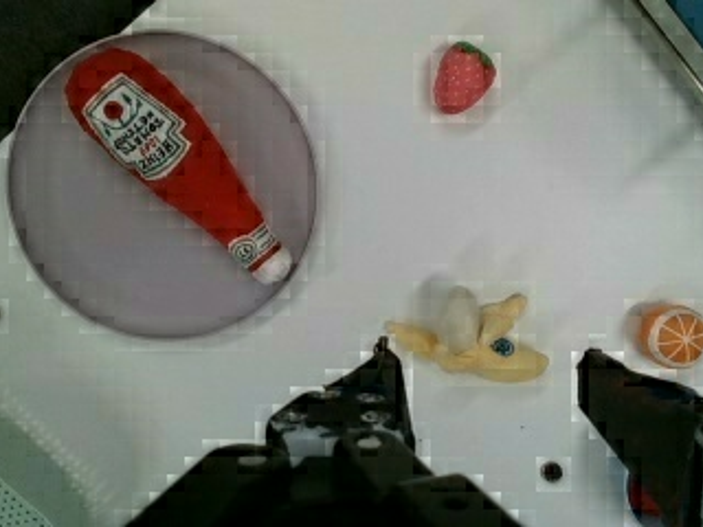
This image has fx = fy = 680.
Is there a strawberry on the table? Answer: Yes, there is.
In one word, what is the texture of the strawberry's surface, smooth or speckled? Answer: Speckled
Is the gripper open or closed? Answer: The gripper is open.
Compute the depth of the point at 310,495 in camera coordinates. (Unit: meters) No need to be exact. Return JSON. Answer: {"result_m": 0.11}
